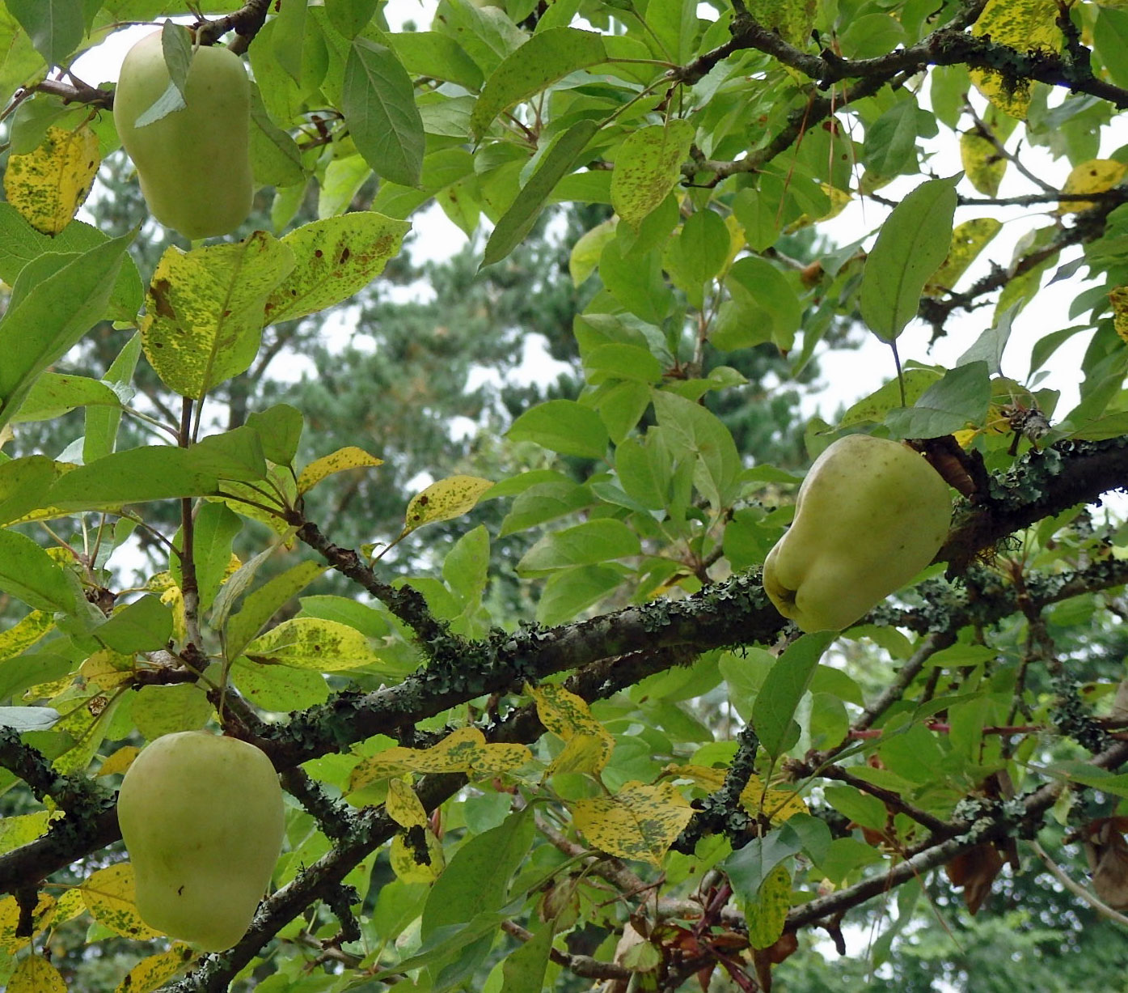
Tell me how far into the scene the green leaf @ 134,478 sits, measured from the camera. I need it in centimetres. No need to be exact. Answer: 63 centimetres.
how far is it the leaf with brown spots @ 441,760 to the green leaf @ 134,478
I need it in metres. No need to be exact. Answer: 0.17 metres.
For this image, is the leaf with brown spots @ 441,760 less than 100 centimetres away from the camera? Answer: Yes.
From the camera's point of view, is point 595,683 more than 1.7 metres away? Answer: No.
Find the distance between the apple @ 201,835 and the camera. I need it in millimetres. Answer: 635 millimetres.
